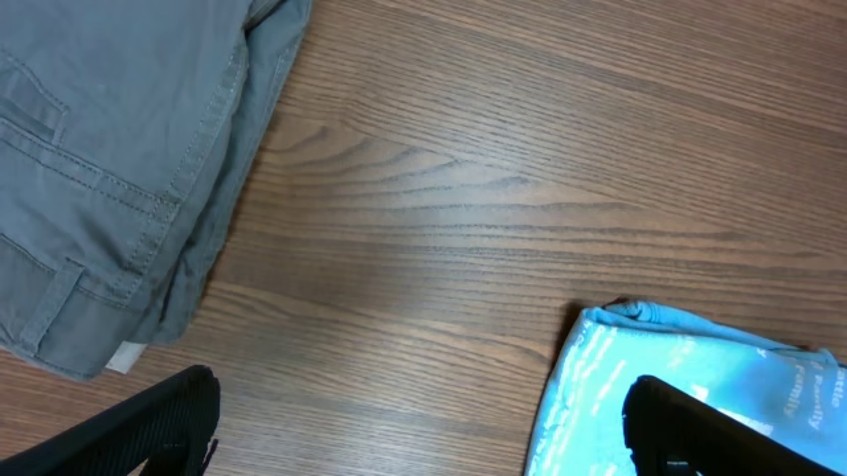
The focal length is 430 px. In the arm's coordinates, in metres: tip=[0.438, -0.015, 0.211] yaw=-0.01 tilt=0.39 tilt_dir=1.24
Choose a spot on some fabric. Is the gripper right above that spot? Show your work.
Fabric: pixel (142, 81)
Spot straight below the gripper: (385, 260)
Error right in the image ≈ -0.116 m
Error up in the image ≈ 0.097 m
Image right, in the arm's axes = (cos(yaw), sin(yaw)) = (cos(-0.01), sin(-0.01)) = (1.000, -0.010)
Image up, in the arm's axes = (-sin(yaw), cos(yaw)) = (0.010, 1.000)
Move = error right × image right + error up × image up = -0.116 × (1.000, -0.010) + 0.097 × (0.010, 1.000) = (-0.115, 0.098) m
Target = tip + move = (0.438, -0.015) + (-0.115, 0.098) = (0.323, 0.083) m
Length of the move = √((-0.115)² + 0.098²) = 0.151 m
Lined up (within 0.02 m)? 0.151 ≥ 0.02, so no
